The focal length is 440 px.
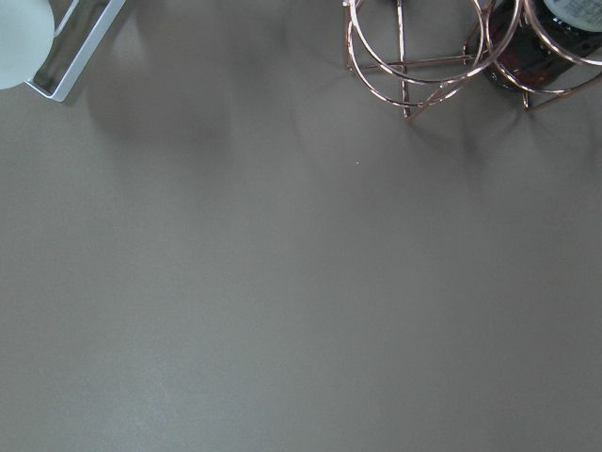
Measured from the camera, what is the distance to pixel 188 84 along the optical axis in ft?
1.12

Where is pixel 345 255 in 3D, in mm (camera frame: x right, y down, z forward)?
(34, 21, 339)

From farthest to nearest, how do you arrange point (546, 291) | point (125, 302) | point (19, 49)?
point (125, 302), point (546, 291), point (19, 49)

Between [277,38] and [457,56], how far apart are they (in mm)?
135

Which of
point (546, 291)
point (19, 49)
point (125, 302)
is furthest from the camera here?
point (125, 302)

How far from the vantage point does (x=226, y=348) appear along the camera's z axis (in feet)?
1.15

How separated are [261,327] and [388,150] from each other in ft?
0.56

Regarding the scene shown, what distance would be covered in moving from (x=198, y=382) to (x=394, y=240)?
193mm

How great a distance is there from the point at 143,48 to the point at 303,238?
0.19 m

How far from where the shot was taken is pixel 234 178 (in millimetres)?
342

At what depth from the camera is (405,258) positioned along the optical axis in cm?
33.7

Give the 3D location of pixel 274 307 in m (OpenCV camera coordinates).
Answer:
(-0.022, 0.062, 0.345)

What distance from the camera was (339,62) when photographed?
33.2cm

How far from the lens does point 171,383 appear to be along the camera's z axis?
0.35 m

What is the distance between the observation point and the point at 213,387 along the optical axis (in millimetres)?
351

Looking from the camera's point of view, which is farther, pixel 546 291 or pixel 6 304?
pixel 6 304

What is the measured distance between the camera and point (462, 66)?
1.063 feet

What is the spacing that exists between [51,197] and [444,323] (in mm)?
328

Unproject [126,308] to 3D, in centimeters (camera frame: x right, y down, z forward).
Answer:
(-14.1, 6.4, 35.4)

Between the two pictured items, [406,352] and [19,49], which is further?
[406,352]

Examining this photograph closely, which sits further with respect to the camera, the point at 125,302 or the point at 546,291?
the point at 125,302

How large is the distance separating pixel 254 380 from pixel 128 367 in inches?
4.09

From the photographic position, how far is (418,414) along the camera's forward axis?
13.42 inches
